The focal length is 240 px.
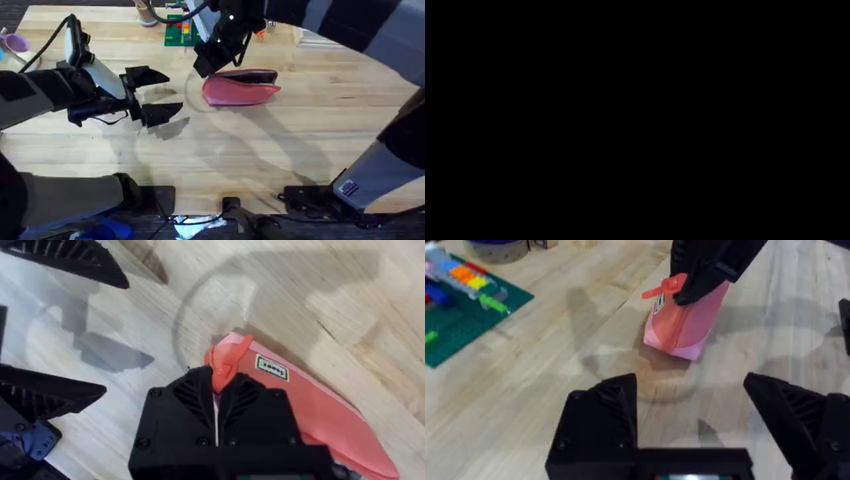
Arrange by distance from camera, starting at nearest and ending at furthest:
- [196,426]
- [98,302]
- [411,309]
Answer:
[196,426]
[411,309]
[98,302]

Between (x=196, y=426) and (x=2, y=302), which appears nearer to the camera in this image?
(x=196, y=426)

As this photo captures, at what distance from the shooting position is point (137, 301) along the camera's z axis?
302 mm

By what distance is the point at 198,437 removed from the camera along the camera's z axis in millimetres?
122

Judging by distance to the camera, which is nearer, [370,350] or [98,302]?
[370,350]

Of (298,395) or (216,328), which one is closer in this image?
(298,395)

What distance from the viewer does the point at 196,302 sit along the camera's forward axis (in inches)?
11.50

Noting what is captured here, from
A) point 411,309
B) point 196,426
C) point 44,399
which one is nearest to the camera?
point 196,426

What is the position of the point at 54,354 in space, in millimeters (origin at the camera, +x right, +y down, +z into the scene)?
(-227, -2, 343)

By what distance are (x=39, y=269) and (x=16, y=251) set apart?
0.166m

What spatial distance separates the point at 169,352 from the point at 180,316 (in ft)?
0.166

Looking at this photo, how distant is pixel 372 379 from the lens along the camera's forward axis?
0.953ft

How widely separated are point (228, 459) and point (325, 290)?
0.236 metres

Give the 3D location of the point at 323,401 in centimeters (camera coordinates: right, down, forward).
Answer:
(10.7, 4.4, 24.0)

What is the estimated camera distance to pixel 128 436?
36.7 centimetres

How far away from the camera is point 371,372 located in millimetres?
288

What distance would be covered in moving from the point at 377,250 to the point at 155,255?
0.782ft

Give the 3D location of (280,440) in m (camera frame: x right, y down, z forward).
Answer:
(0.032, 0.041, 0.118)

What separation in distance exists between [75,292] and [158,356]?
133 mm

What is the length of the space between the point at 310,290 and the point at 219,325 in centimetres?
11.0

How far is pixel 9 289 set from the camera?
32.1 centimetres

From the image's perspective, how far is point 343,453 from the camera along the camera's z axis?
0.213 meters

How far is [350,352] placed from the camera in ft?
0.934
